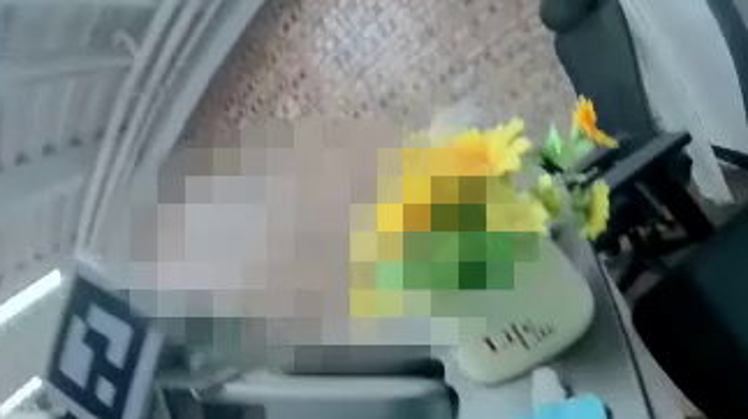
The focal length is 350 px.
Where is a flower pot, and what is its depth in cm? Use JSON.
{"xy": [519, 327], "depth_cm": 24.1}
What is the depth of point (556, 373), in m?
0.24
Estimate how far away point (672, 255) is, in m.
1.22
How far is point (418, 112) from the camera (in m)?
1.87
